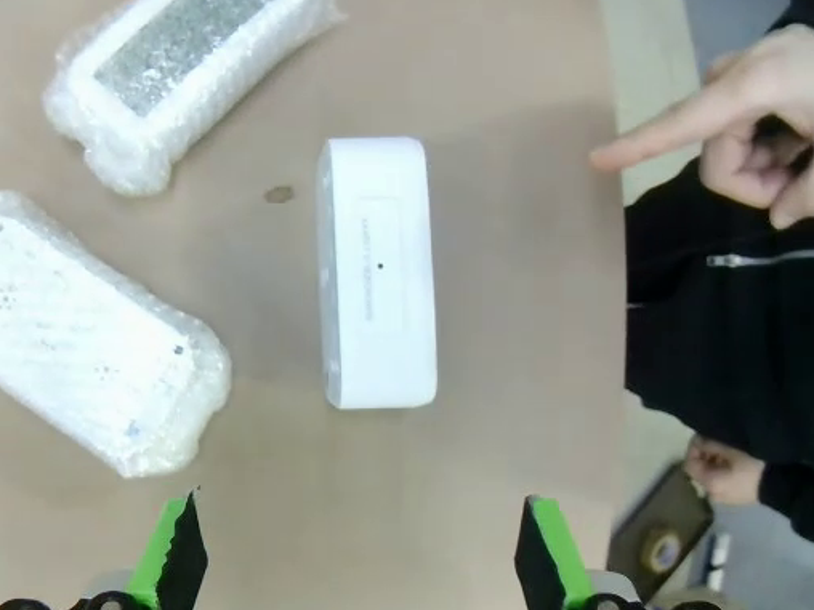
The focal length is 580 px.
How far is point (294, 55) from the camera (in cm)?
32.9
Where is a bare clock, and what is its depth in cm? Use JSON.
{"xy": [377, 272], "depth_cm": 26.8}
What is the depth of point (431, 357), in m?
0.273
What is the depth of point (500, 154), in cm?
35.4
